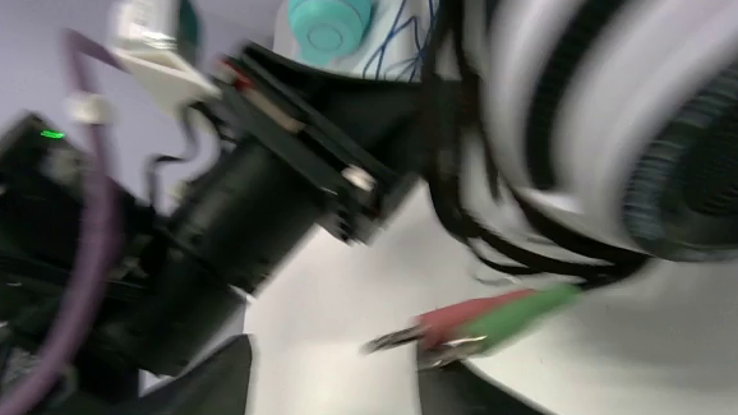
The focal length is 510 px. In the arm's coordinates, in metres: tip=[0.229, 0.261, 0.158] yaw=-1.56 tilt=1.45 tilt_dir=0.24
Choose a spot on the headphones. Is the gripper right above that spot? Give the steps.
Headphones: pixel (330, 3)
Going straight down, the gripper lands at: (636, 390)
Offset right in the picture ~ -0.144 m
Offset up in the picture ~ 0.369 m
Picture right, in the arm's axes = (cos(yaw), sin(yaw)) = (cos(-1.56), sin(-1.56)) = (0.011, -1.000)
Picture up, in the arm's axes = (-sin(yaw), cos(yaw)) = (1.000, 0.011)
Move = offset right * picture right + offset up * picture up = -0.144 * (0.011, -1.000) + 0.369 * (1.000, 0.011) = (0.367, 0.148) m
Target = tip + move = (0.229, 0.261) + (0.367, 0.148) = (0.596, 0.409) m
Distance to move = sqrt(0.367**2 + 0.148**2) = 0.396 m
Lined up (within 0.02 m)? 0.396 >= 0.02, so no
